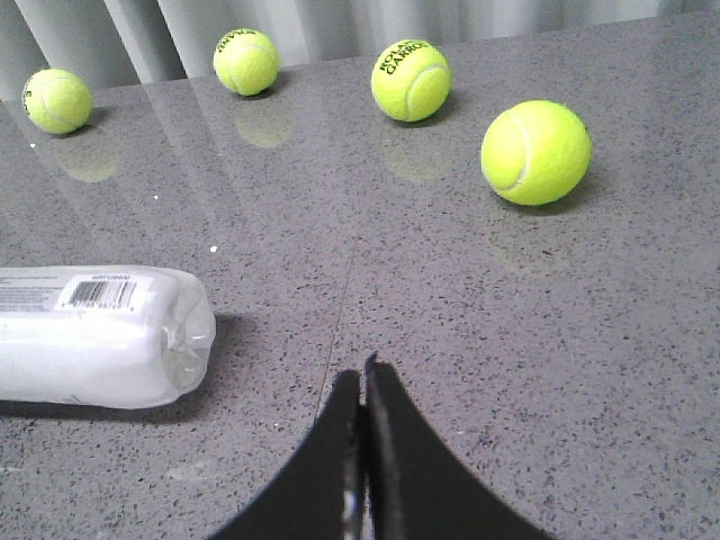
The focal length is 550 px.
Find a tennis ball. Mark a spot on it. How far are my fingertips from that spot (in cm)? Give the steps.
Where the fingertips would meet: pixel (370, 409), depth ≈ 11.7 cm
Tennis ball: pixel (411, 79), depth ≈ 45.1 cm
Ahead = object depth − fingertip depth = 45.1 − 11.7 = 33.4 cm
Right of the fingertips ≈ 4.1 cm
Down from the fingertips ≈ -17.6 cm
Distance = √(ahead² + right² + down²) = √(33.4² + 4.1² + (-17.6)²) = 38.0 cm
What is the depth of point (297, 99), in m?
0.577
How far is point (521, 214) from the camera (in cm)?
36.9
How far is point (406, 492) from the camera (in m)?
0.070
